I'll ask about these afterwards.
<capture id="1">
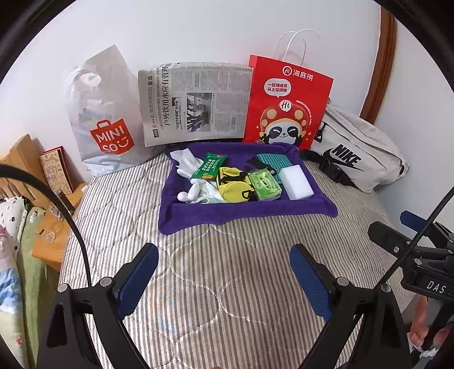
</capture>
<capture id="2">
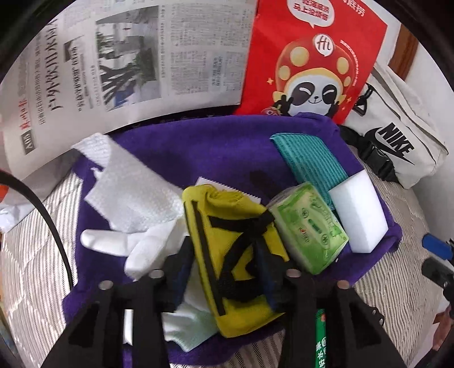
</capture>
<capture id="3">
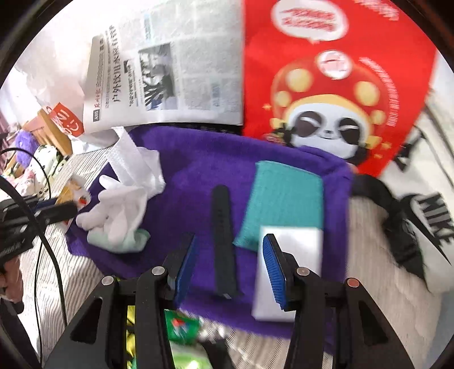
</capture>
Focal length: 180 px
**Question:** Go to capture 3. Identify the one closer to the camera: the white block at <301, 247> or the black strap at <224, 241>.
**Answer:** the white block

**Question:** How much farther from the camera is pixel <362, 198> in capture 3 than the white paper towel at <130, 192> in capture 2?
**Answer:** 11.1 centimeters

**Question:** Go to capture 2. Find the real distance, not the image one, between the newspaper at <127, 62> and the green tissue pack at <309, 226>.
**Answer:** 22.6 centimeters

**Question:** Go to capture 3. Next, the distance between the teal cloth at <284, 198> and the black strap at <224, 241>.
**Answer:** 8.1 centimeters

